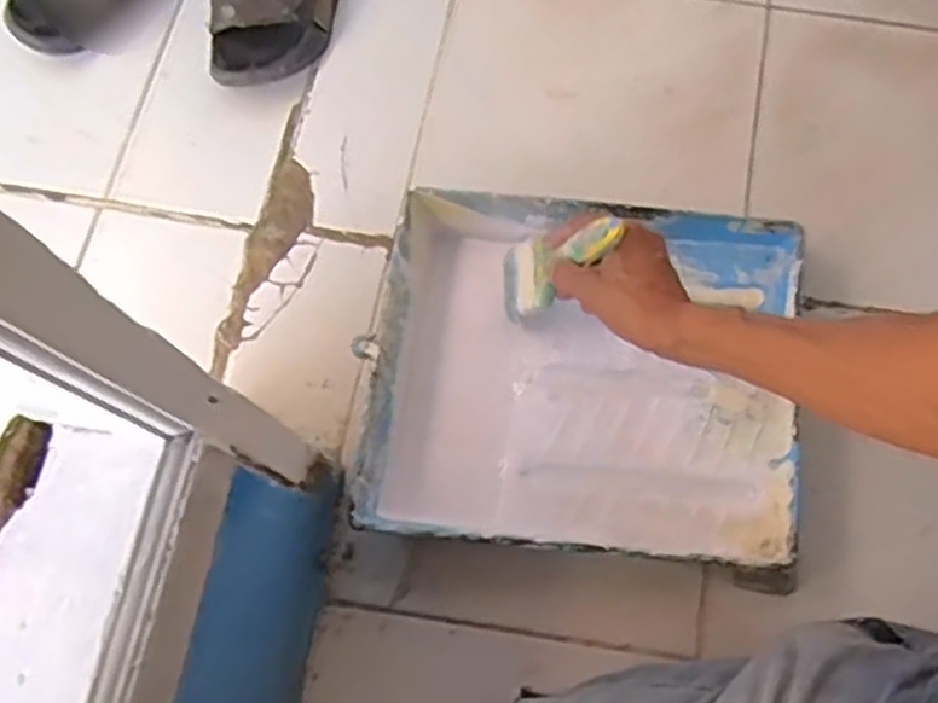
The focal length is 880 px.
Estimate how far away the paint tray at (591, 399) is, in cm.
74.5
